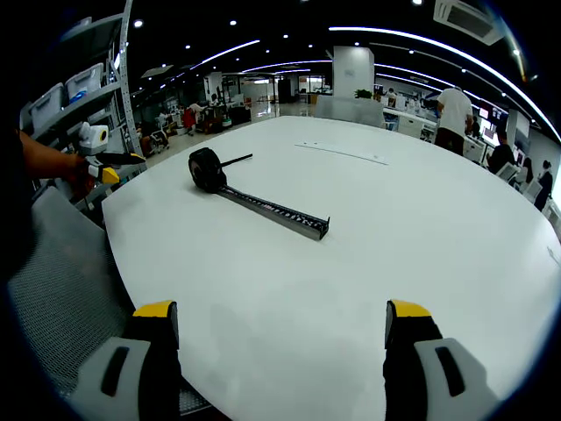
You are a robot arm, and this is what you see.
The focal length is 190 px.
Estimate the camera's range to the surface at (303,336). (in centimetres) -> 14.6
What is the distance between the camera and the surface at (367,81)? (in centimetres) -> 385.7
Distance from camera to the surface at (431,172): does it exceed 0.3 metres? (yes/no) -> yes
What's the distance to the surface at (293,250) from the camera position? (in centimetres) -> 23.2
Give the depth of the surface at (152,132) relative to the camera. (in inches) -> 126.6
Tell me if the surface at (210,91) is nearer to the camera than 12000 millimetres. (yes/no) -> yes
